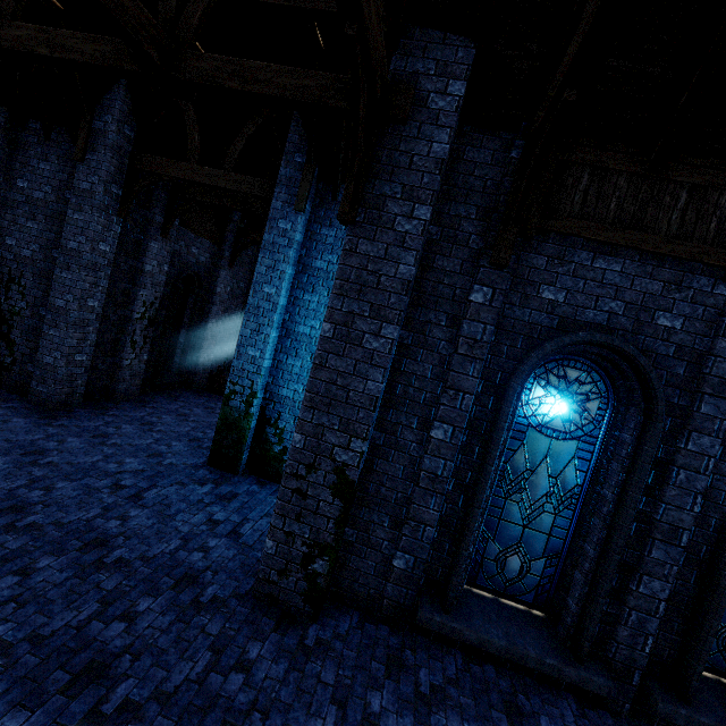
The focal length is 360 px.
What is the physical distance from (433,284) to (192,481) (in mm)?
6519

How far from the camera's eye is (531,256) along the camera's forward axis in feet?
15.9

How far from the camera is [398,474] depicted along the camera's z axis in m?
5.21

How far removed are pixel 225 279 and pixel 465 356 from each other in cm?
1286

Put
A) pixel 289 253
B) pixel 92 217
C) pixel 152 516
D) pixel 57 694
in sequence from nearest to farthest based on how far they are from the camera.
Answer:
pixel 57 694
pixel 152 516
pixel 289 253
pixel 92 217

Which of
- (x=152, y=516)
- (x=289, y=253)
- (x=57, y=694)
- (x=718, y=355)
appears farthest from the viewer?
(x=289, y=253)

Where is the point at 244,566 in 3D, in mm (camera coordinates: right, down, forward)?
(-1842, 3164, 5641)

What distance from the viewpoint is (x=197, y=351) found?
48.8 feet

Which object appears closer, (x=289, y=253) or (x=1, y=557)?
(x=1, y=557)

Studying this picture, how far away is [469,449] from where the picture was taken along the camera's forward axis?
199 inches

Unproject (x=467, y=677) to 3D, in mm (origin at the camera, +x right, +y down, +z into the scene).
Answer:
(1367, 4102, 4730)

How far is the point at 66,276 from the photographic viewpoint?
9.12 meters

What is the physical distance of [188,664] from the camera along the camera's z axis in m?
3.94

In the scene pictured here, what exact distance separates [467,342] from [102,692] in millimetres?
5407

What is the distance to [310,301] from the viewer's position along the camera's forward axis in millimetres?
8445

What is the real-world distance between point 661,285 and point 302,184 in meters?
6.83

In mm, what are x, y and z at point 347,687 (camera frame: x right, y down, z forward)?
(-175, 3721, 4156)

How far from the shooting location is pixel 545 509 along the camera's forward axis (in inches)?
208

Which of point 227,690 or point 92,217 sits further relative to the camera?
point 92,217

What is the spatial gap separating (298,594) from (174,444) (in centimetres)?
601

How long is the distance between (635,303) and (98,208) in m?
11.4

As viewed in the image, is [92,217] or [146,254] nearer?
[92,217]

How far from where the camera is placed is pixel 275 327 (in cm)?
832
